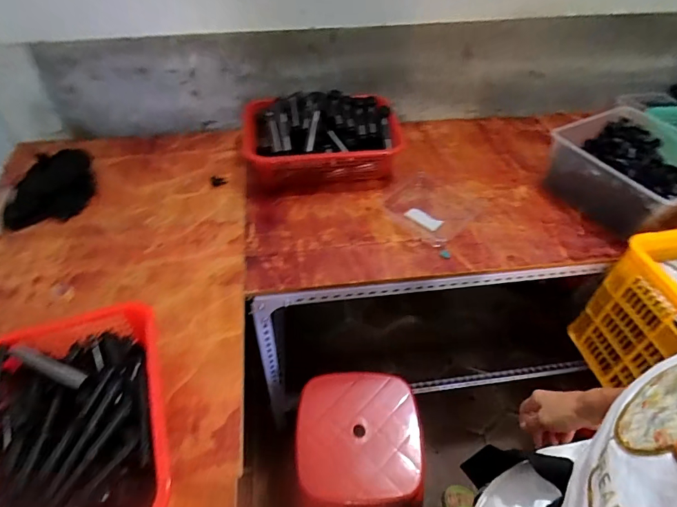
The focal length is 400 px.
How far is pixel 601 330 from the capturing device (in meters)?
0.875

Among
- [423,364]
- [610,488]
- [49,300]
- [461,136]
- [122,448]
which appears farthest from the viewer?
[423,364]

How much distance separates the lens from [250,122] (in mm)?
1065

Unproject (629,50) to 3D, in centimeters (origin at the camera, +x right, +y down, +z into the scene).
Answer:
(79.2, -55.4, 108.2)

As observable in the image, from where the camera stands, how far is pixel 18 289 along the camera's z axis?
0.758 metres

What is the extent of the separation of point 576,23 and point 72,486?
1415mm

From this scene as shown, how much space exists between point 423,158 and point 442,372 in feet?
2.625

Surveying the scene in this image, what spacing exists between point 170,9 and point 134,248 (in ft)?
2.455

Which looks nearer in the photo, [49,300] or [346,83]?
[49,300]

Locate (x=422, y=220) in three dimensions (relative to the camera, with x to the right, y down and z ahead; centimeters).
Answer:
(19.1, -7.6, 90.5)

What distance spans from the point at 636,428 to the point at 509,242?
68.8cm

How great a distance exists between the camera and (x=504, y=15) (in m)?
0.996

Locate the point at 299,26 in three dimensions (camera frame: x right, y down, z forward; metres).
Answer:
(-0.102, -0.594, 1.038)

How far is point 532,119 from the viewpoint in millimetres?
1208

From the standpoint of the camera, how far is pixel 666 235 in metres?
0.777

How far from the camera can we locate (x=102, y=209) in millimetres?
918

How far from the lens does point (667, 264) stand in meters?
0.779

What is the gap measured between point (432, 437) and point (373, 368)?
301 millimetres

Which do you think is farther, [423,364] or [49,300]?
[423,364]

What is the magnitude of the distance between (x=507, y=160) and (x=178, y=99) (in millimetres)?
912

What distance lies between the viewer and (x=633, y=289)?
30.89 inches

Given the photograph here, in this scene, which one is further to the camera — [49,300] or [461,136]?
[461,136]

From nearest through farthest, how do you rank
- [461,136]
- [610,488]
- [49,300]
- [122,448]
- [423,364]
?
[610,488] < [122,448] < [49,300] < [461,136] < [423,364]
